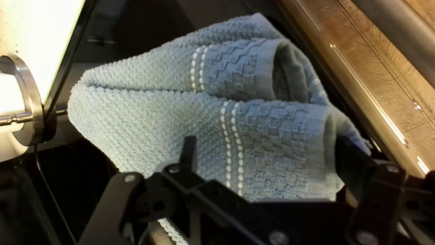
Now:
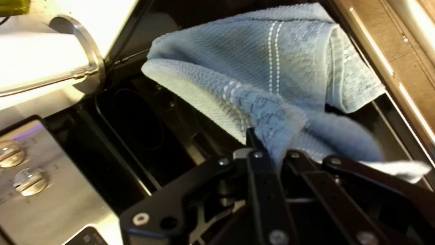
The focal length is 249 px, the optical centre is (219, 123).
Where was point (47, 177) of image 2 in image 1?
out of view
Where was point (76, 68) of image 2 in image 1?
[3, 113]
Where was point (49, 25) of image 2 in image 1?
out of view
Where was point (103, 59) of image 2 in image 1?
[42, 105]
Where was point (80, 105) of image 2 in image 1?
[20, 160]
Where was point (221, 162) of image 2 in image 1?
on the gripper
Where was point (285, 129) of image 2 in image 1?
moved
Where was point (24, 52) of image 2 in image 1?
out of view
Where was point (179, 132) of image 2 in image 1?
hidden
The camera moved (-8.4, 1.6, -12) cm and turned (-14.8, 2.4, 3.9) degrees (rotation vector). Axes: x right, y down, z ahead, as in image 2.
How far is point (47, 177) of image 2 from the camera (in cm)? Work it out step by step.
Same point in image 1: out of view, so can't triangulate
Depth by eye: about 49.5 cm
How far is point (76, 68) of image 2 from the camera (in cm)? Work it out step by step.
Same point in image 1: (3, 113)
Lens distortion: small
Without the rotation = (3, 113) rotated by (14.8, -2.4, -3.9) degrees = (-27, 61)
Disparity in x = -27 - 76 = -103 px
Pixels from centre = -27 - 219 = -246 px
Depth = (focal length * move right - pixels from centre * move ahead) / disparity = (249 * (-8.4) - (-246) * (-12)) / (-103) = (-2091.6 - 2952) / (-103) = -5043.6 / (-103) = 49.0 cm
